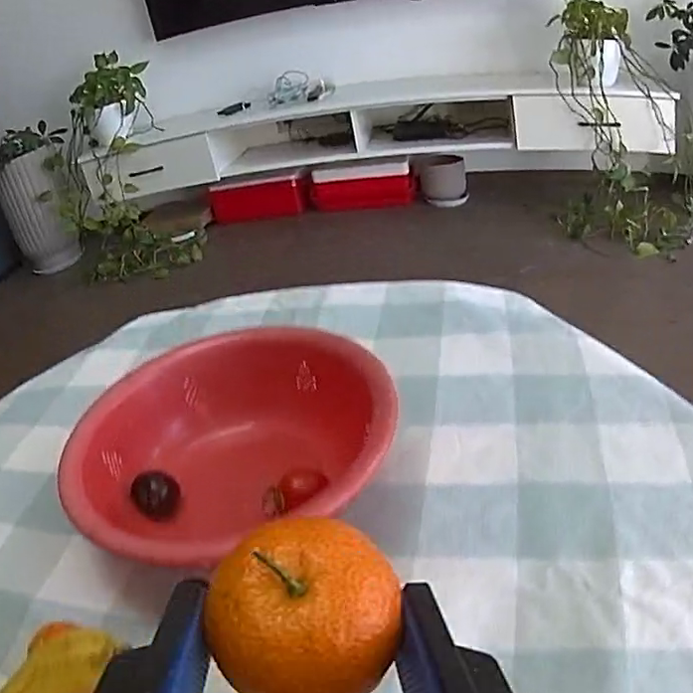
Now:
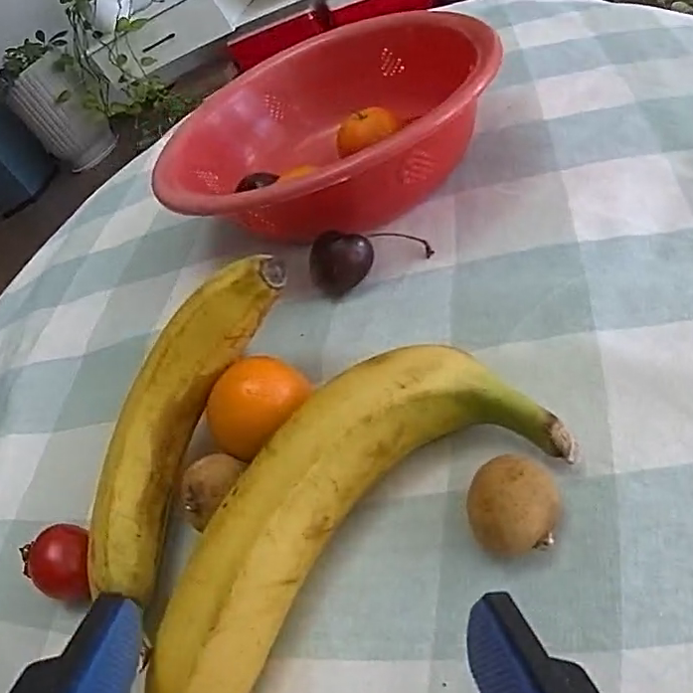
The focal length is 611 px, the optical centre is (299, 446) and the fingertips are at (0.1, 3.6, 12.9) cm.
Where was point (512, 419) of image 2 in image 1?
out of view
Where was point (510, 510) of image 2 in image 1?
out of view
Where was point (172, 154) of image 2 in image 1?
[87, 431]
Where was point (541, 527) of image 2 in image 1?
out of view
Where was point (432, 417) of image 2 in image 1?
out of view
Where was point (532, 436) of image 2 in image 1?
out of view
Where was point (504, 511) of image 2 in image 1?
out of view
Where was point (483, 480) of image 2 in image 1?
out of view
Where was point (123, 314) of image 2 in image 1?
[16, 561]
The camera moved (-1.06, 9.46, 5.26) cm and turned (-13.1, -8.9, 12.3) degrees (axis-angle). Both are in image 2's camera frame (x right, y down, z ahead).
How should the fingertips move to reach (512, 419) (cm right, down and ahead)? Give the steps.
Match in image 1: out of view, so can't triangulate
Estimated depth: about 17.2 cm
Right of the camera: about 6.3 cm
Down from the camera: about -0.8 cm
Offset = (right, down, depth) - fingertips = (6.3, -0.8, 17.2) - (0.1, 3.6, 12.9) = (6.2, -4.4, 4.3) cm
Would closing now pinch that exact spot? no
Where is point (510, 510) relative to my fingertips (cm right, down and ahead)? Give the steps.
Match in image 1: out of view, so can't triangulate
Estimated depth: about 15.0 cm
Right of the camera: about 5.4 cm
Down from the camera: about 1.6 cm
Offset = (right, down, depth) - fingertips = (5.4, 1.6, 15.0) - (0.1, 3.6, 12.9) = (5.3, -2.0, 2.1) cm
Would closing now pinch that exact spot? no
